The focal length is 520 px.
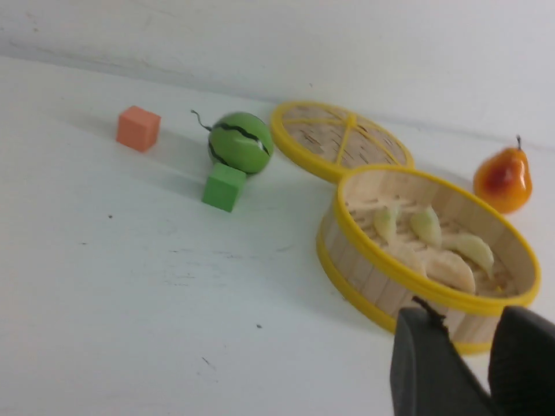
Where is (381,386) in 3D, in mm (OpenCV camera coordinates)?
(86, 148, 433)

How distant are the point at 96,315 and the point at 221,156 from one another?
0.253 m

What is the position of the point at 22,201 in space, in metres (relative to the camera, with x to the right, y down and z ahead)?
(-0.233, -0.006, 0.472)

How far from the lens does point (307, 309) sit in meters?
0.479

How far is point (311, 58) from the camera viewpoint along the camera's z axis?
2.754 feet

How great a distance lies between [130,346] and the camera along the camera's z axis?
0.383 metres

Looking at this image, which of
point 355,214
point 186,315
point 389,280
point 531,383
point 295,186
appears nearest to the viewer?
point 531,383

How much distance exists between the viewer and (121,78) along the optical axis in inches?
29.28

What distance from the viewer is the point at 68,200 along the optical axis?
49.5 cm

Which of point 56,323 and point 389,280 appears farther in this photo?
point 389,280

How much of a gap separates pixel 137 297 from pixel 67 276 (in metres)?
0.058

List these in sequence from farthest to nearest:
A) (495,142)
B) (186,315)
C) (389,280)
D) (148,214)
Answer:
(495,142)
(148,214)
(389,280)
(186,315)

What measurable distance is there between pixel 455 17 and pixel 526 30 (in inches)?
5.66

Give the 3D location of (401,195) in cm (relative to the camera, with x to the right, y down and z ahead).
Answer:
(15.3, -1.5, 65.0)

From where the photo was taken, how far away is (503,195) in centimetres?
74.1

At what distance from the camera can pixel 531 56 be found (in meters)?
0.940

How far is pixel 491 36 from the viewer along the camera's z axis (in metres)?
0.899

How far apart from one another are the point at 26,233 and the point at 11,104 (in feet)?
0.762

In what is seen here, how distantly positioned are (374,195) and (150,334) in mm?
339

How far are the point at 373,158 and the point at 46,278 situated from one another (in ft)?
1.535

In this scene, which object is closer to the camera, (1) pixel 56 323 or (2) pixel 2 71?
(1) pixel 56 323

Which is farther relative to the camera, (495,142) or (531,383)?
(495,142)

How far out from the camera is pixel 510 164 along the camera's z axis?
738mm
